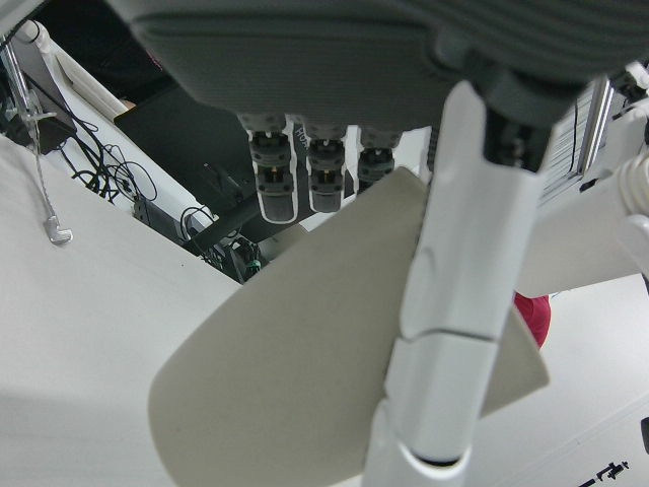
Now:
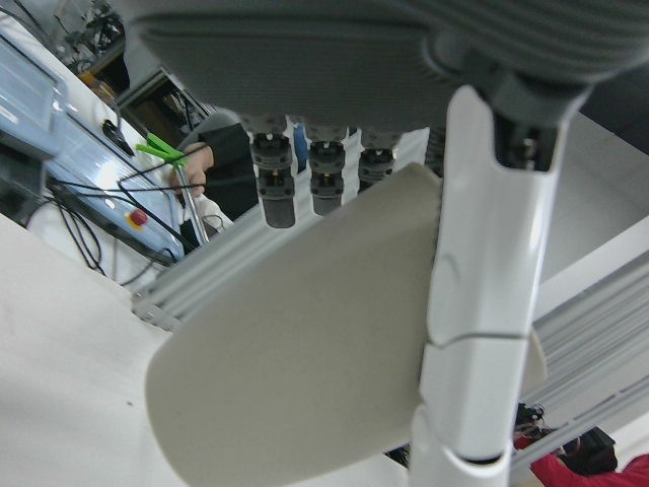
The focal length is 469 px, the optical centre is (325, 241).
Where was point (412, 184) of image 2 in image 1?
moved
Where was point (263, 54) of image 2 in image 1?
on the gripper
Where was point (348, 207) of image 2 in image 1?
moved
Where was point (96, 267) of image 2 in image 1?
out of view
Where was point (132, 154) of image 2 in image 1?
out of view
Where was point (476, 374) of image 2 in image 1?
moved
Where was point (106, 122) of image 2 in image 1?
out of view
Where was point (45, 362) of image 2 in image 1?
out of view
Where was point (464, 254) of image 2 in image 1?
moved
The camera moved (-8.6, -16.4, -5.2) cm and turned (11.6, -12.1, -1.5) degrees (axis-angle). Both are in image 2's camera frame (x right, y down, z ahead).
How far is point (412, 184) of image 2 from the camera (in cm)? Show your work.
Same point in image 1: it moved, so can't triangulate
Depth ≈ 11.1 cm
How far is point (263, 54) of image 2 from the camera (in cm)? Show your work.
Same point in image 1: it moves with the camera, so can't triangulate
Depth ≈ 7.8 cm
